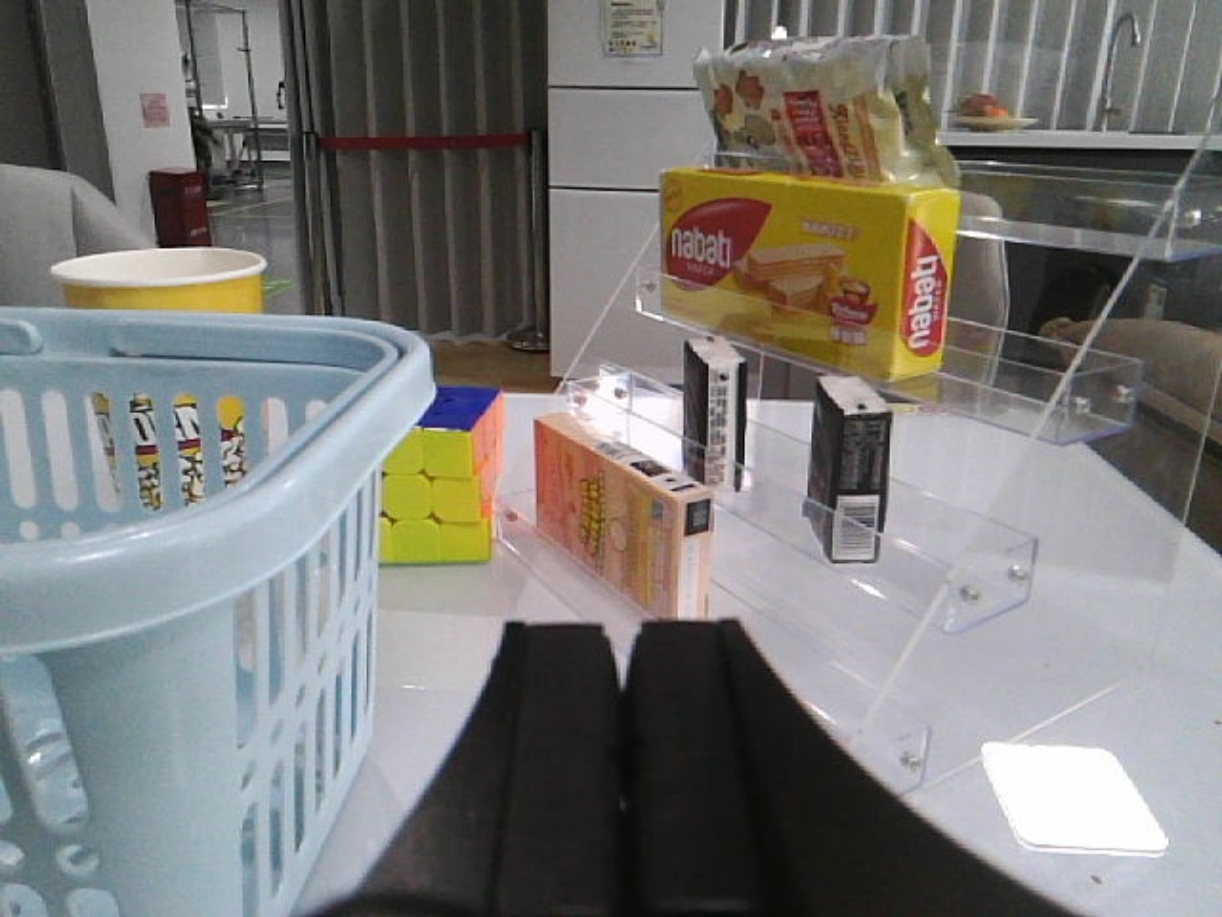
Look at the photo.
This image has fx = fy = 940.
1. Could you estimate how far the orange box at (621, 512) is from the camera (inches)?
20.3 inches.
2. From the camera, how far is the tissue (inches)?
16.2 inches.
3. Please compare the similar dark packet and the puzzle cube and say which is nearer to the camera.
The similar dark packet.
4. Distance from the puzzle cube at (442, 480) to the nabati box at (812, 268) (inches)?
9.7 inches.
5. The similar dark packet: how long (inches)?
3.1 inches.
